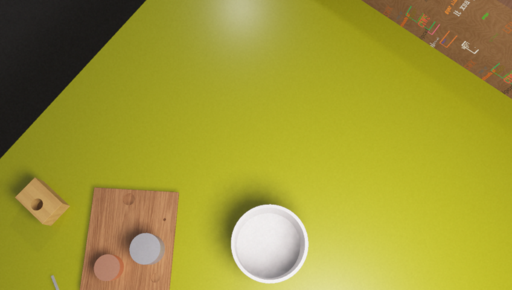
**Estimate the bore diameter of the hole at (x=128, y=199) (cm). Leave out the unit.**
2.0

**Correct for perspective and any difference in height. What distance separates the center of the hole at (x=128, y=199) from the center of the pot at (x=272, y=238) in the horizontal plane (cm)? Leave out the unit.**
24.4

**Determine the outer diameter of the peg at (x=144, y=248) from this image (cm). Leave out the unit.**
4.8

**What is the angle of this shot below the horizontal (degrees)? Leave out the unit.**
76

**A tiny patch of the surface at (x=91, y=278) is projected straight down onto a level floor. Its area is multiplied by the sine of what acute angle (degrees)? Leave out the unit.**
90

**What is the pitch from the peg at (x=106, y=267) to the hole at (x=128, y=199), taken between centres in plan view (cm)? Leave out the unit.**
11.3

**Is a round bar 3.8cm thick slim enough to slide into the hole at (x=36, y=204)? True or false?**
false

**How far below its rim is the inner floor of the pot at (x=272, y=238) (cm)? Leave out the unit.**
6.7

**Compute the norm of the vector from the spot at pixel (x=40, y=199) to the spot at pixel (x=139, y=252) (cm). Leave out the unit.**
19.6

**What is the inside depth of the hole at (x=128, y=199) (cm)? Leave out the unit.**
0.4

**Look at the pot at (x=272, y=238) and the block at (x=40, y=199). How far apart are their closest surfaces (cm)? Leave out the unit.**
28.1

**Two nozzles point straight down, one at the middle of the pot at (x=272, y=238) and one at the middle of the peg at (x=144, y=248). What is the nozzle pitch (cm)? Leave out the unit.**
19.2

